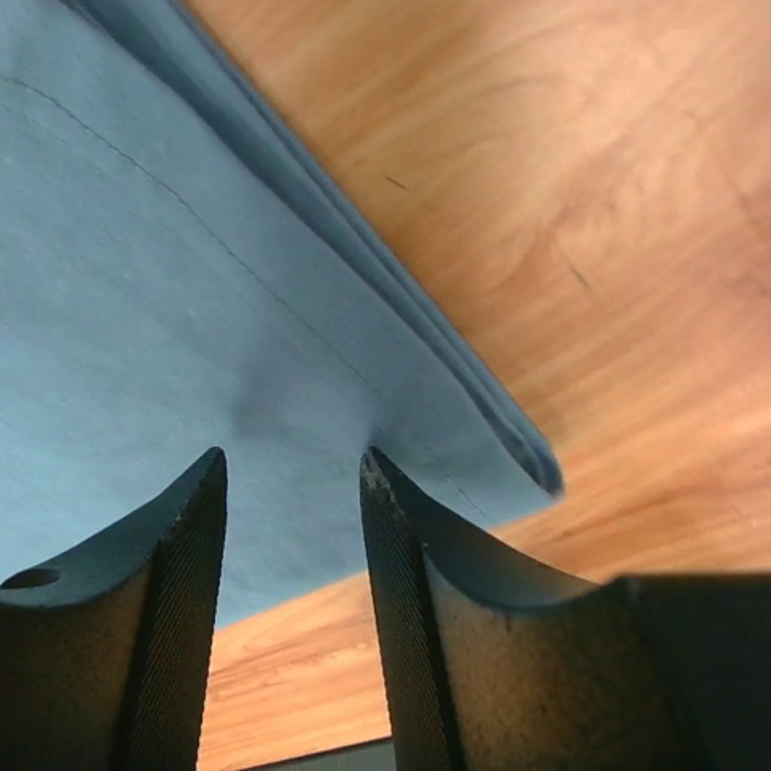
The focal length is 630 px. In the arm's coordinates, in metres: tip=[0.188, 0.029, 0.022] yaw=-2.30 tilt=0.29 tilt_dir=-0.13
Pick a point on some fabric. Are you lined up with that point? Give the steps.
Fabric: at (34, 289)
Where the gripper would land: (301, 438)
Error right in the image ≈ -0.061 m
Error up in the image ≈ 0.038 m
Image right, in the arm's axes = (cos(yaw), sin(yaw)) = (cos(-2.30), sin(-2.30)) = (-0.666, -0.746)
Image up, in the arm's axes = (-sin(yaw), cos(yaw)) = (0.746, -0.666)
Move = error right · image right + error up · image up = -0.061 · (-0.666, -0.746) + 0.038 · (0.746, -0.666) = (0.069, 0.020) m
Goal = tip + move = (0.188, 0.029) + (0.069, 0.020) = (0.257, 0.049) m
Length of the move = √(0.069² + 0.020²) = 0.072 m
Lined up (within 0.02 m)? 0.072 ≥ 0.02, so no
